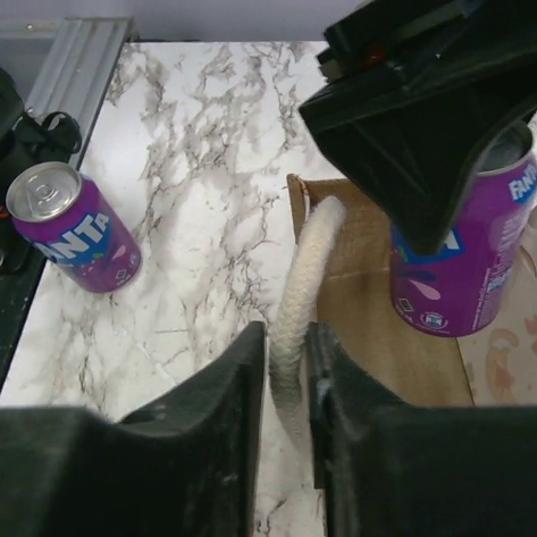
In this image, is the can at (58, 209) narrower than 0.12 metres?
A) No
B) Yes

B

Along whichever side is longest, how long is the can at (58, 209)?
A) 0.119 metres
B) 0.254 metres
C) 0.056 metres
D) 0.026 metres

A

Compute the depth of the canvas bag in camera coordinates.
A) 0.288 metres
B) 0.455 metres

A

